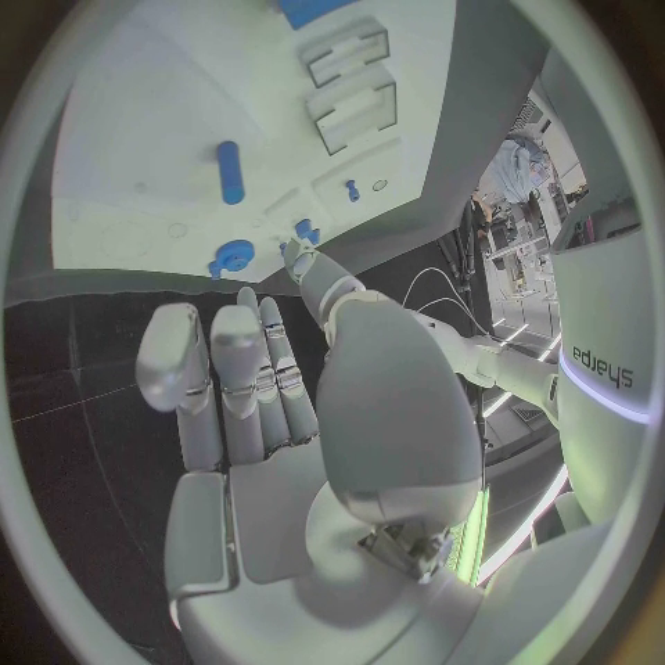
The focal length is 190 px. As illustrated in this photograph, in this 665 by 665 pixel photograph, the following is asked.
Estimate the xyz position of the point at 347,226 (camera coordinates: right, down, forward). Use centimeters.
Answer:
(3.9, -15.6, 32.4)

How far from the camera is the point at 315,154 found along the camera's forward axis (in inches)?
6.04

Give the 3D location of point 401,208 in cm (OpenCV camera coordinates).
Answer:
(14.8, -19.4, 31.9)

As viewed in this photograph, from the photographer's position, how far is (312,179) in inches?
7.30

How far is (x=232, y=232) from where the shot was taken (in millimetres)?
217

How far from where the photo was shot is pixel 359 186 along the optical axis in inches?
8.55

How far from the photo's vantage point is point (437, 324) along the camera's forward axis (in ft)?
1.202

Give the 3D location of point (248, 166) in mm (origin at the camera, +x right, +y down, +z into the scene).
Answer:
(-71, -122, 139)

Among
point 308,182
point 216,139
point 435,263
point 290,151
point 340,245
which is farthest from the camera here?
point 435,263

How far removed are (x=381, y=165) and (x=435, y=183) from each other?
0.491ft

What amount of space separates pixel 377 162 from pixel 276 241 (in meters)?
0.184

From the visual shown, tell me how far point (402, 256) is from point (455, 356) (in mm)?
419

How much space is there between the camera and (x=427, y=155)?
0.187m

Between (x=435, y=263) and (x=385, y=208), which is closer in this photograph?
(x=385, y=208)

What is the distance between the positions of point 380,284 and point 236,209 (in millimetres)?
654

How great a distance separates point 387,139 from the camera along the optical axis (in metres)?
0.152

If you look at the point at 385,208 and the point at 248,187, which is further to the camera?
the point at 385,208

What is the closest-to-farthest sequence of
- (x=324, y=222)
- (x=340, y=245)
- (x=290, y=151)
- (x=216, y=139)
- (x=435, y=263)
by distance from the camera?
(x=216, y=139), (x=290, y=151), (x=324, y=222), (x=340, y=245), (x=435, y=263)

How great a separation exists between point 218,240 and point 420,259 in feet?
2.317

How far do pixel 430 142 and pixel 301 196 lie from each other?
0.566ft

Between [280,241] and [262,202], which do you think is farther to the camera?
[280,241]

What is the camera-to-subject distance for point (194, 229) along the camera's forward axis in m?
0.178

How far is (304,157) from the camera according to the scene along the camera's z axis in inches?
6.01
